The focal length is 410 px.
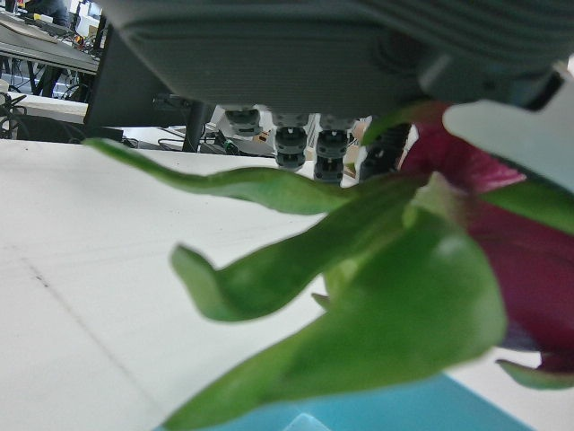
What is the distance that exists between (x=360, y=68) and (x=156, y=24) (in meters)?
0.04

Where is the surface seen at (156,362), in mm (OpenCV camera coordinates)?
(-114, 128, 357)

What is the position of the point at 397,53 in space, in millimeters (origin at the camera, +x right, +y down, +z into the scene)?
(21, -31, 79)

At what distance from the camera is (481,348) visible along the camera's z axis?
10.8 centimetres

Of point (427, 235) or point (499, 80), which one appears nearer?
point (499, 80)

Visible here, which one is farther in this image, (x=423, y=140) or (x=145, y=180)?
(x=145, y=180)

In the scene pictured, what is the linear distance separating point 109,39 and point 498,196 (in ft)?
2.96

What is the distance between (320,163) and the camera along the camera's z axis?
0.568 feet

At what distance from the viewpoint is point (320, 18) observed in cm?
7.2

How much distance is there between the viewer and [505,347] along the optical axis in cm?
12.8

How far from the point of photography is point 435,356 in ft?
0.35

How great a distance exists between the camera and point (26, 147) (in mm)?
691

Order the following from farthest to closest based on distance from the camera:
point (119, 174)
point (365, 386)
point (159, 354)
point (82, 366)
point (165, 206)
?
1. point (119, 174)
2. point (165, 206)
3. point (159, 354)
4. point (82, 366)
5. point (365, 386)

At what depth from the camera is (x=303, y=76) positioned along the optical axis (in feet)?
0.28

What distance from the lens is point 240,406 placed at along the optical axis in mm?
113

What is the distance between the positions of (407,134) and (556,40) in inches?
2.99

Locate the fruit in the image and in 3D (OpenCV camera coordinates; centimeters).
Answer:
[503, 224], at (6.0, 0.3, 11.6)
